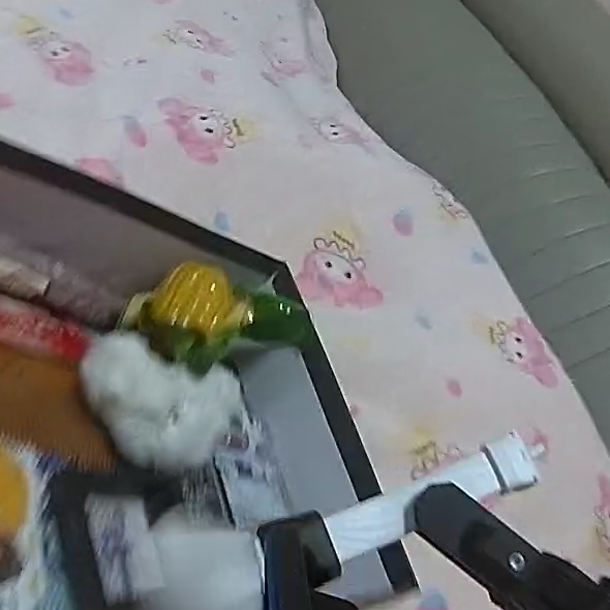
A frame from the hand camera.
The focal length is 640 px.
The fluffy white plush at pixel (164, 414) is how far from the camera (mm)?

302mm

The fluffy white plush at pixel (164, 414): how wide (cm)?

5.1cm

